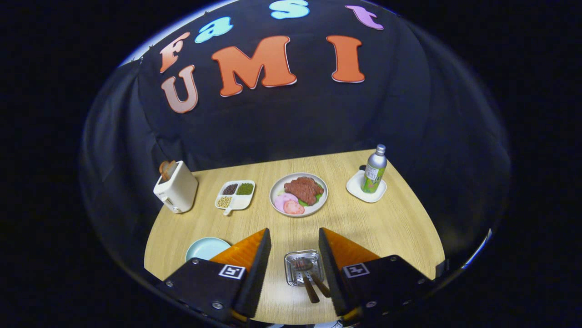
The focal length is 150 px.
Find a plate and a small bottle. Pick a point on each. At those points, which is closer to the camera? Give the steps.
Plate: pixel (278, 189), depth ≈ 56.9 cm
Small bottle: pixel (376, 161), depth ≈ 38.9 cm
Comparison: 38.9 < 56.9
Closer: small bottle
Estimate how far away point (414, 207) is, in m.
0.393
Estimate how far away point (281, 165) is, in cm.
73.4
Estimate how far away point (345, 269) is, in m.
0.063
